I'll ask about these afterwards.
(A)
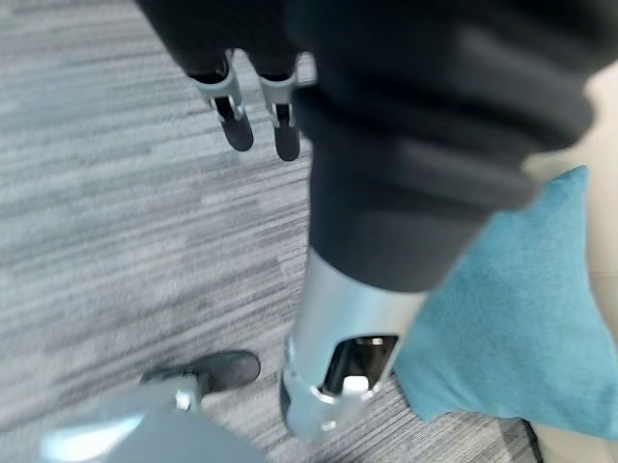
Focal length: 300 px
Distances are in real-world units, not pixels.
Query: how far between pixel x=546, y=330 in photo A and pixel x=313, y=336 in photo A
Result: That's roughly 445 millimeters.
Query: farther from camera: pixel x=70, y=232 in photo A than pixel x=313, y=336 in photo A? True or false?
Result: true
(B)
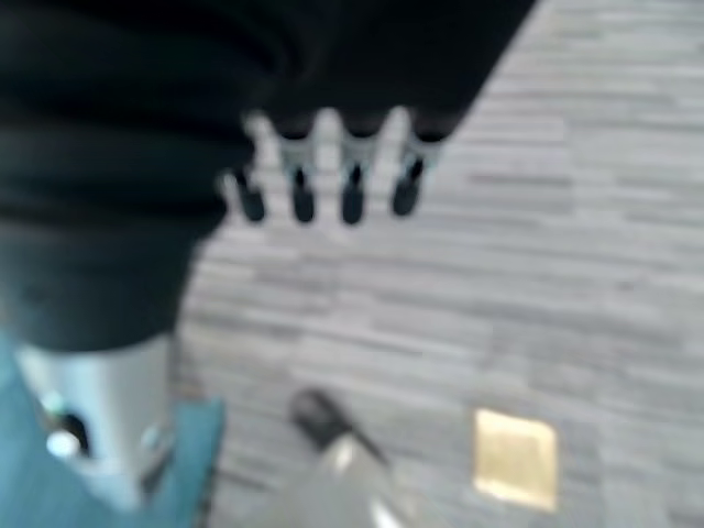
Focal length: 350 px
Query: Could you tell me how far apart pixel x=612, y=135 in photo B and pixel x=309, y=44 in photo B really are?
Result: Estimated: 926 millimeters.
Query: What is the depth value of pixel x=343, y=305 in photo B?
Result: Roughly 685 millimeters.
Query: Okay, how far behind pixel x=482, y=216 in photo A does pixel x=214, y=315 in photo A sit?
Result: By about 493 millimeters.
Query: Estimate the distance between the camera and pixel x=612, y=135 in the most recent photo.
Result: It's 730 millimeters away.
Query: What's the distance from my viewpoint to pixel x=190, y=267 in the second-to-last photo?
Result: Maybe 557 millimeters.
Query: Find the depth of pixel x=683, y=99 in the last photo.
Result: Its depth is about 728 millimeters.
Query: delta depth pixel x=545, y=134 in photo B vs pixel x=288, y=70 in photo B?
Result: Just about 707 millimeters.
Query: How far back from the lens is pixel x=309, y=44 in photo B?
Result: Looks like 62 millimeters.
